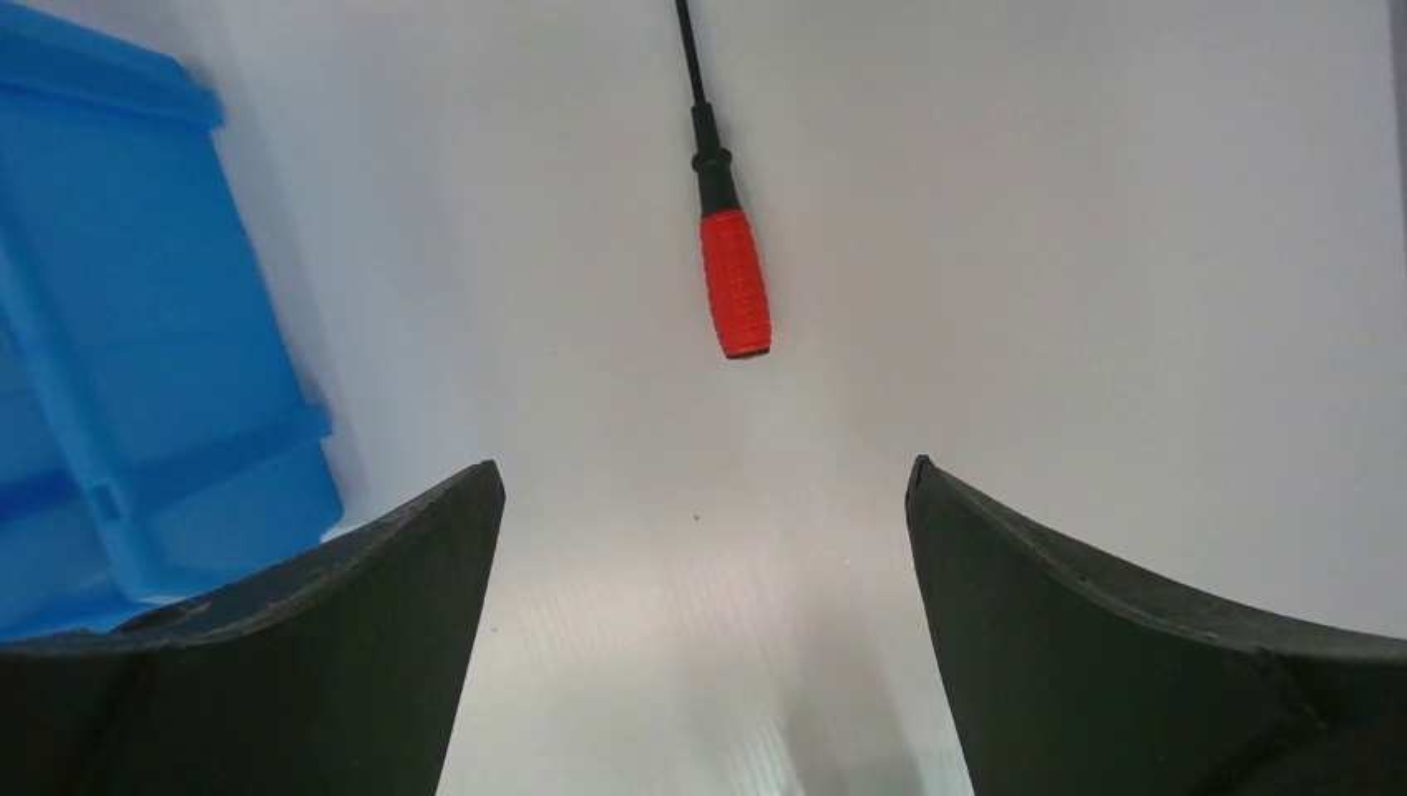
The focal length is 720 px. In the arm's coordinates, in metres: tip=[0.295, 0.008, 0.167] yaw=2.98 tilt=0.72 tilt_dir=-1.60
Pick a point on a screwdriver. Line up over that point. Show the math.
Screwdriver: pixel (740, 307)
Where the gripper would land: (744, 372)
Offset right in the picture ~ -0.001 m
Offset up in the picture ~ 0.028 m
Picture right, in the arm's axes = (cos(yaw), sin(yaw)) = (cos(2.98), sin(2.98)) = (-0.987, 0.161)
Picture up, in the arm's axes = (-sin(yaw), cos(yaw)) = (-0.161, -0.987)
Move = offset right * picture right + offset up * picture up = -0.001 * (-0.987, 0.161) + 0.028 * (-0.161, -0.987) = (-0.004, -0.028) m
New position = tip + move = (0.295, 0.008) + (-0.004, -0.028) = (0.291, -0.020) m
Length of the move = sqrt((-0.004)**2 + (-0.028)**2) = 0.028 m
Lined up before moving (within 0.02 m)? 0.028 >= 0.02, so no
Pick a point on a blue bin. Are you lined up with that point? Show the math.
Blue bin: pixel (168, 490)
Where the gripper would land: (744, 372)
Offset right in the picture ~ -0.182 m
Offset up in the picture ~ -0.029 m
Picture right, in the arm's axes = (cos(yaw), sin(yaw)) = (cos(2.98), sin(2.98)) = (-0.987, 0.161)
Picture up, in the arm's axes = (-sin(yaw), cos(yaw)) = (-0.161, -0.987)
Move = offset right * picture right + offset up * picture up = -0.182 * (-0.987, 0.161) + (-0.029) * (-0.161, -0.987) = (0.184, -0.001) m
New position = tip + move = (0.295, 0.008) + (0.184, -0.001) = (0.479, 0.007) m
Length of the move = sqrt(0.184**2 + (-0.001)**2) = 0.184 m
Lined up (within 0.02 m)? 0.184 >= 0.02, so no
